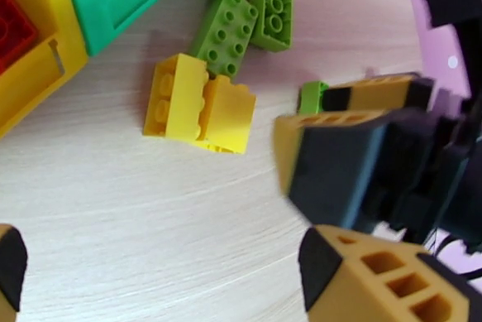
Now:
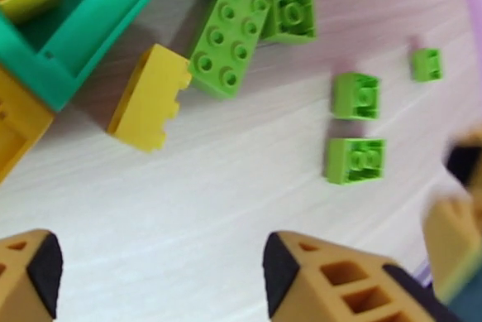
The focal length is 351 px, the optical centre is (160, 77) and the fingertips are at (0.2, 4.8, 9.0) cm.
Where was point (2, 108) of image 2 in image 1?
[55, 37]
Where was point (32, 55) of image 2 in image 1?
out of view
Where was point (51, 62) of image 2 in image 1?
[104, 9]
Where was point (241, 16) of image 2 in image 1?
[238, 19]
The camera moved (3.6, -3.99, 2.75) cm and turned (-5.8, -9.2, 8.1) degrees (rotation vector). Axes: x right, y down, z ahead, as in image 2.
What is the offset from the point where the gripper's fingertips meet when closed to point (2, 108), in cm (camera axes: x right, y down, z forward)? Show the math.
In image 1: (55, 37)
Lens distortion: too large to triangulate
Depth by eye ≈ 12.6 cm
Right of the camera ≈ -6.2 cm
Down from the camera ≈ 1.2 cm
From the fingertips = (right, down, depth) − fingertips = (-6.2, 1.2, 12.6) − (0.2, 4.8, 9.0) = (-6.4, -3.6, 3.6) cm
Between the fingers? no
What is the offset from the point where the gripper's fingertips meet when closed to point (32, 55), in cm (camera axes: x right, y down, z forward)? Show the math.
In image 1: out of view, so can't triangulate
Depth by eye ≈ 12.2 cm
Right of the camera ≈ -4.7 cm
Down from the camera ≈ -0.8 cm
From the fingertips = (right, down, depth) − fingertips = (-4.7, -0.8, 12.2) − (0.2, 4.8, 9.0) = (-4.9, -5.6, 3.2) cm
Between the fingers? no
